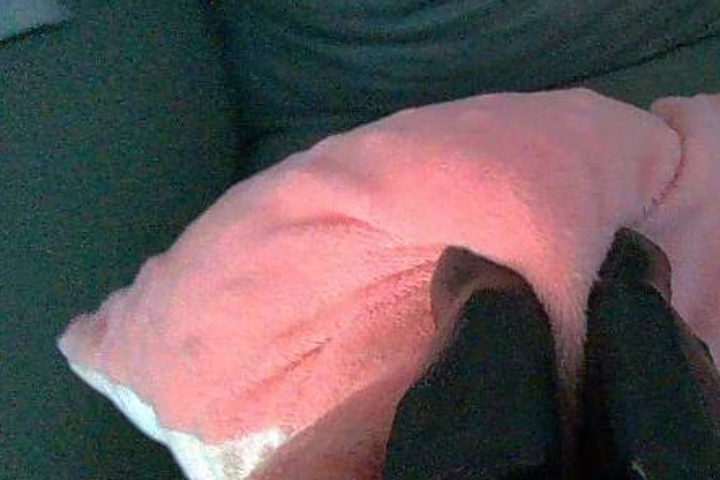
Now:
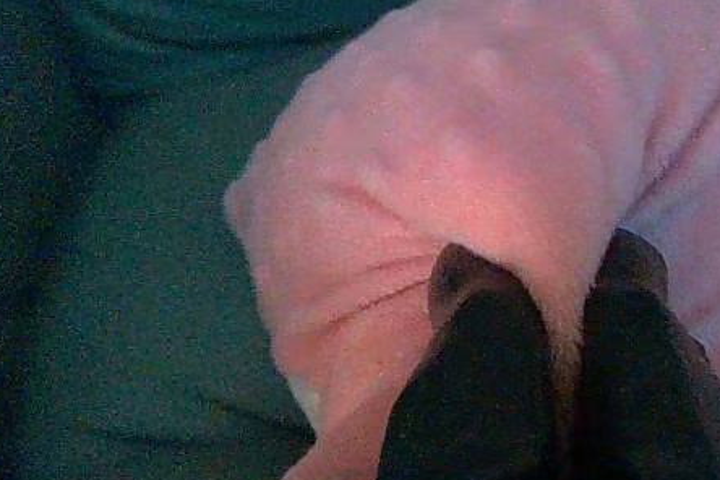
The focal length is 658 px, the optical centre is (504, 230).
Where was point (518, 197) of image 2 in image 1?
moved
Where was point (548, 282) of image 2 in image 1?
moved
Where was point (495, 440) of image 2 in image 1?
on the gripper
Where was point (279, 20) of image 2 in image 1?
[398, 107]
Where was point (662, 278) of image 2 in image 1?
on the gripper
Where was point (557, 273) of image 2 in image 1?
moved
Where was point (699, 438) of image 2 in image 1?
on the gripper
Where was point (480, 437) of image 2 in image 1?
on the gripper
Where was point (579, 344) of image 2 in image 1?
on the gripper
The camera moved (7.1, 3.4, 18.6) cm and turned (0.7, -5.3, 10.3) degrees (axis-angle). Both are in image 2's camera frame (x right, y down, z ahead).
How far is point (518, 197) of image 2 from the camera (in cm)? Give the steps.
Same point in image 1: it moved, so can't triangulate
Estimated depth ≈ 8.7 cm
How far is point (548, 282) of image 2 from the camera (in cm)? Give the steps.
Same point in image 1: it moved, so can't triangulate
Estimated depth ≈ 7.5 cm
